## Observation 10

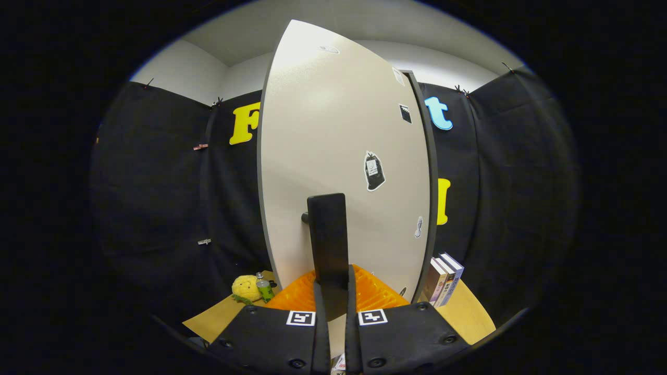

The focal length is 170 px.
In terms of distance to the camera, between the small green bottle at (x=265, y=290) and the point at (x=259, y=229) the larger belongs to the point at (x=259, y=229).
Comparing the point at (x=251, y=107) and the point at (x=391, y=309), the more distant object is the point at (x=251, y=107).
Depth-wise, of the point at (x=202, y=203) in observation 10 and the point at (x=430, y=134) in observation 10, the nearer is the point at (x=430, y=134) in observation 10.
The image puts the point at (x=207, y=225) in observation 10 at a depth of 0.854 meters.
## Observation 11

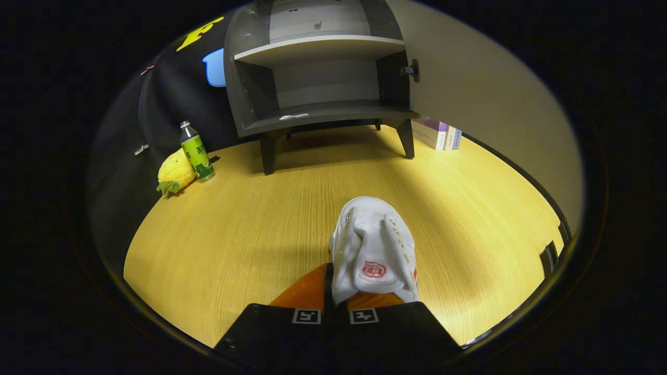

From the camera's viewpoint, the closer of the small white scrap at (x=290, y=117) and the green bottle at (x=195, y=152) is the small white scrap.
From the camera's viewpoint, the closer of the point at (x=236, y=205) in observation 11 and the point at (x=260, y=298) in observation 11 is the point at (x=260, y=298) in observation 11.
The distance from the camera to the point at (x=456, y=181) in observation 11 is 0.282 meters.
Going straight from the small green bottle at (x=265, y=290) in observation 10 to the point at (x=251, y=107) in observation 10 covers 1.143 meters.
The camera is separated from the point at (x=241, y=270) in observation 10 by 0.882 meters.
